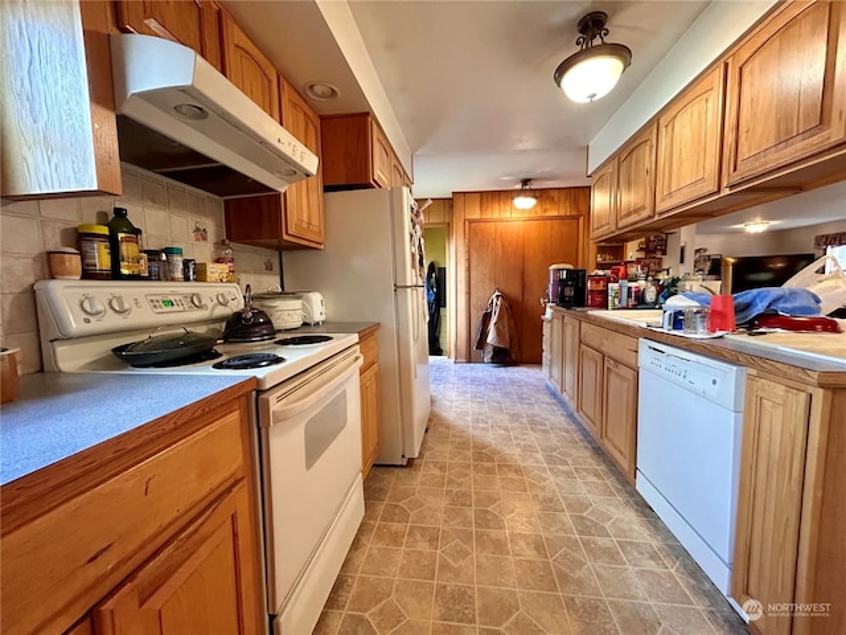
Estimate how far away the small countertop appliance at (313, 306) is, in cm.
183.3
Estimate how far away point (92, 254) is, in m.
1.015
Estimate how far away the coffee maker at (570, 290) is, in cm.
315.2
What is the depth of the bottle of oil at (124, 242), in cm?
108.3
